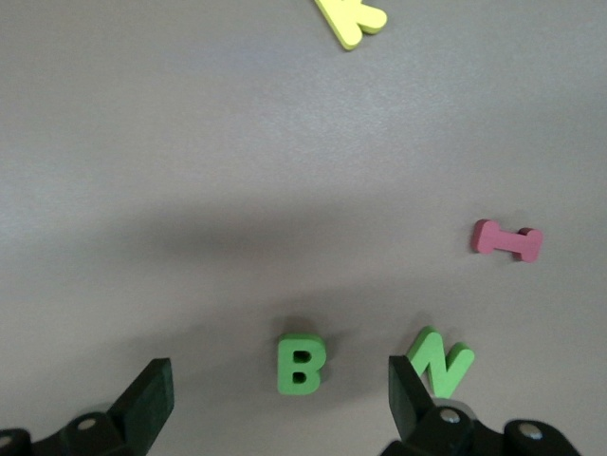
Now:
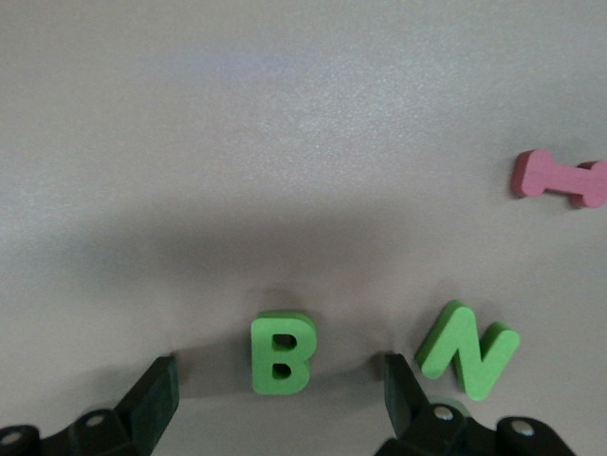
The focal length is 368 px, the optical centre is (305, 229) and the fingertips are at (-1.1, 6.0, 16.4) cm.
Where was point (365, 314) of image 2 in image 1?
[362, 335]
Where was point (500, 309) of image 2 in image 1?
[462, 333]
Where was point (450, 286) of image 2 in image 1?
[425, 316]
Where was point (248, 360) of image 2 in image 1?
[273, 369]
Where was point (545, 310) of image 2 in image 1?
[494, 334]
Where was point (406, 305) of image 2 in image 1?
[392, 329]
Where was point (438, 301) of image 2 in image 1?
[416, 327]
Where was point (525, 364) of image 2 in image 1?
[479, 374]
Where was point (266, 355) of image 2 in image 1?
[288, 366]
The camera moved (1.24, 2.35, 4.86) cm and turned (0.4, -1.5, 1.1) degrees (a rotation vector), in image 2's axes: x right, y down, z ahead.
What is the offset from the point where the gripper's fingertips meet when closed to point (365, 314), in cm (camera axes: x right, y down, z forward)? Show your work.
Same point in image 1: (362, 335)
Lens distortion: small
With the camera's turn undone = (362, 335) rotated by (-0.4, 1.5, -1.1) degrees = (374, 337)
Shift in y = 337 - 314 = 23 px
Pixels from centre = 337 - 229 = 108 px
Depth = (focal length * move down - pixels from centre * move ahead) / shift = (368 * 2.35 - 108 * 4.86) / 23 = (864.8 - 524.88) / 23 = 339.92 / 23 = 14.8 cm
Right of the camera = (x - centre x) * depth / focal length = (365 - 305) * 14.8 / 368 = 2.4 cm
Down from the camera = (y - centre y) * depth / focal length = (314 - 229) * 14.8 / 368 = 3.4 cm
Offset = (right, down, depth) - fingertips = (2.4, 3.4, 14.8) - (-1.1, 6.0, 16.4) = (3.5, -2.6, -1.6) cm
Between the fingers? no
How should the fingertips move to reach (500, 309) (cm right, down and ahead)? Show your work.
Same point in image 1: (462, 333)
Lens distortion: small
With the camera's turn undone = (462, 333) rotated by (-0.4, 1.5, -1.1) degrees = (476, 334)
Shift in y = 334 - 309 = 25 px
Pixels from centre = 334 - 229 = 105 px
Depth = (focal length * move down - pixels from centre * move ahead) / shift = (368 * 2.35 - 105 * 4.86) / 25 = (864.8 - 510.3) / 25 = 354.5 / 25 = 14.2 cm
Right of the camera = (x - centre x) * depth / focal length = (500 - 305) * 14.2 / 368 = 7.5 cm
Down from the camera = (y - centre y) * depth / focal length = (309 - 229) * 14.2 / 368 = 3.1 cm
Offset = (right, down, depth) - fingertips = (7.5, 3.1, 14.2) - (-1.1, 6.0, 16.4) = (8.6, -2.9, -2.2) cm
Between the fingers? no
